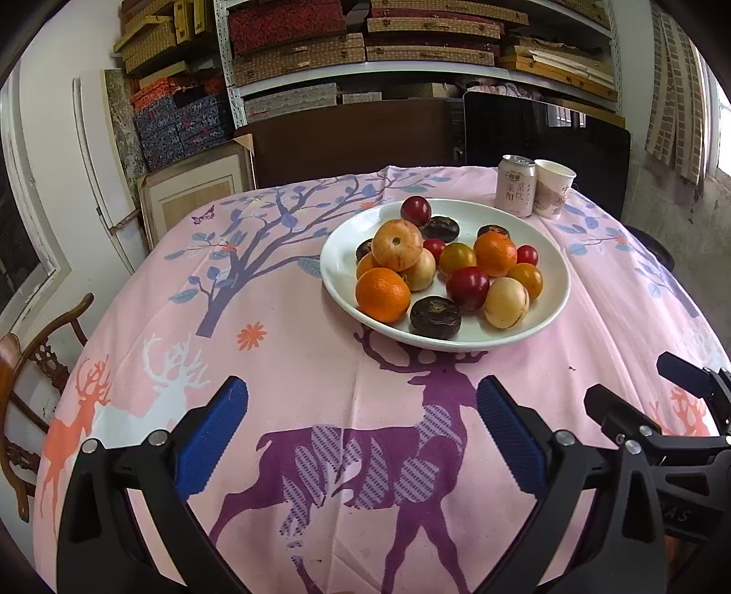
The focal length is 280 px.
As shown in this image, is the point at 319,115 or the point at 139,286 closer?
the point at 139,286

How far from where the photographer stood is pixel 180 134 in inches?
38.20

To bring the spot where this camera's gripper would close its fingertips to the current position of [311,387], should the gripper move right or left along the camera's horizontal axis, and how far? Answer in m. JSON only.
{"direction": "left", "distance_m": 0.038}

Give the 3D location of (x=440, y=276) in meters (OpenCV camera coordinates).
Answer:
(0.079, -0.025, 0.273)

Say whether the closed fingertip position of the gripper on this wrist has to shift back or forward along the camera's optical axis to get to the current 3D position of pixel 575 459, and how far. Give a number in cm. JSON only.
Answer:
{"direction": "back", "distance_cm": 7.9}

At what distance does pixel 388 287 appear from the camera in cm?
21.1

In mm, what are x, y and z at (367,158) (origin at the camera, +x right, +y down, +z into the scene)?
(23, -577, 1036)

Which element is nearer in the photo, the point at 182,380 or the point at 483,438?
the point at 483,438

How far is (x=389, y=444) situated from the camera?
16.7cm

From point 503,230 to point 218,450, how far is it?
338mm

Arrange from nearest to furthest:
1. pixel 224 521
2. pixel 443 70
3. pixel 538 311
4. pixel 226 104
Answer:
pixel 224 521 < pixel 538 311 < pixel 443 70 < pixel 226 104

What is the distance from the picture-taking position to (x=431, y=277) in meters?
0.249

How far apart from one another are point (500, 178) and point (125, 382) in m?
0.553

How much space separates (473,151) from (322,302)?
99.6 centimetres

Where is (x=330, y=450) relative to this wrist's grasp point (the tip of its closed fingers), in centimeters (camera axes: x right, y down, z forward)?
(-2.0, 6.5, 3.8)

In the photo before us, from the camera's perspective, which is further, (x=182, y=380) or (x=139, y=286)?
(x=139, y=286)

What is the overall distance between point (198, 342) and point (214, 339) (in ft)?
0.063

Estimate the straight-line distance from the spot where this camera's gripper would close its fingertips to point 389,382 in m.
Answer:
0.079

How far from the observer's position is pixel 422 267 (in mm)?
244

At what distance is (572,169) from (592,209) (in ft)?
2.769

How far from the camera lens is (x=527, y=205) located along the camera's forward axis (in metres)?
0.361

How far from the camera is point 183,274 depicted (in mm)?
349

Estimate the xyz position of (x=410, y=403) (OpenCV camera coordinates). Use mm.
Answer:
(35, 72, 188)

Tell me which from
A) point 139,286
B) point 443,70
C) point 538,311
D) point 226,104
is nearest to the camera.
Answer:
point 538,311

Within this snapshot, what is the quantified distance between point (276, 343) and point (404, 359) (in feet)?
0.371

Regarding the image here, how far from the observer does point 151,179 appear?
97.6 centimetres

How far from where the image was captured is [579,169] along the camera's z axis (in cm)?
88.4
